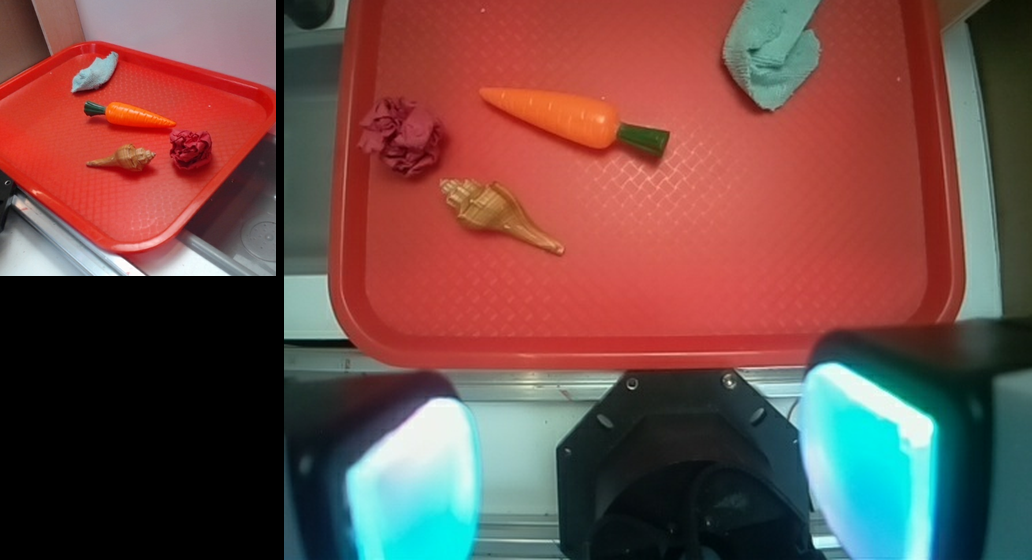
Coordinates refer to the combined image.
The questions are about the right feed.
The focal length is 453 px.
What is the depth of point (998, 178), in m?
0.297
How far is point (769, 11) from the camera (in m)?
0.291
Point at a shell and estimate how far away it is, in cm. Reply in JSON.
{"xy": [495, 212], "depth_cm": 26.6}
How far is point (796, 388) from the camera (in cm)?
28.3
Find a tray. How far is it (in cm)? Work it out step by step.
Pixel: (775, 248)
Endpoints: (336, 145), (953, 145)
Size in the image = 953 - 336 = 617 px
True size: about 40.3 cm
Distance from the camera = focal length * true size / size in the image = 453 * 40.3 / 617 = 29.6 cm
